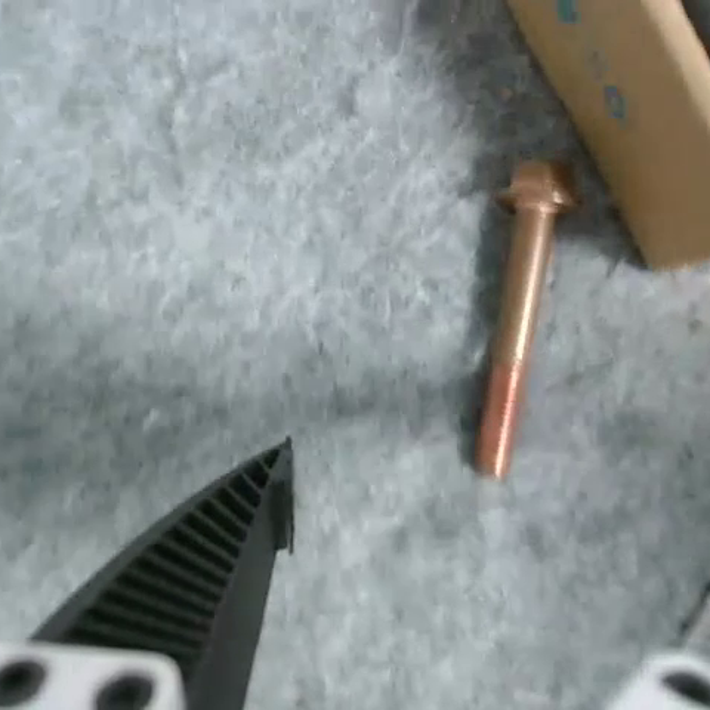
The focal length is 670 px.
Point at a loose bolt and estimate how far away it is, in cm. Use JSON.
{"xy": [518, 317], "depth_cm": 16.0}
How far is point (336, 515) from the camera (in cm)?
17.2
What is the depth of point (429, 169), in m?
0.171
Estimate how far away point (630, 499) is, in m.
0.166
